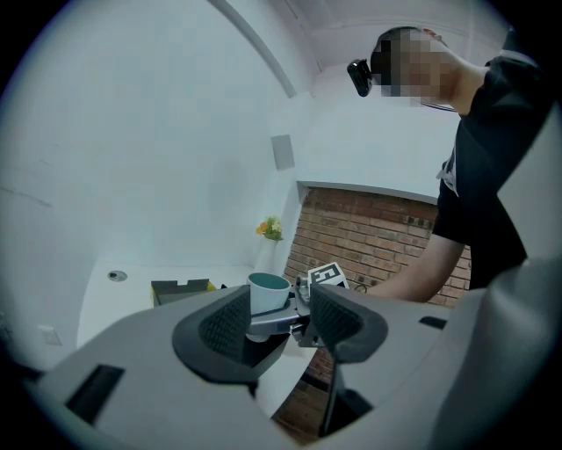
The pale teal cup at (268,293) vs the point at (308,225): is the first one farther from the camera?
Nope
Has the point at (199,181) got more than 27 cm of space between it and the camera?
Yep
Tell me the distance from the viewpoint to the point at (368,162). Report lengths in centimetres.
64 cm
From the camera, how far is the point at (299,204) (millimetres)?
948 mm
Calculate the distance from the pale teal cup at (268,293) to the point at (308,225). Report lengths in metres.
0.76 m
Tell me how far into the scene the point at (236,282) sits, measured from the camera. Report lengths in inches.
23 in
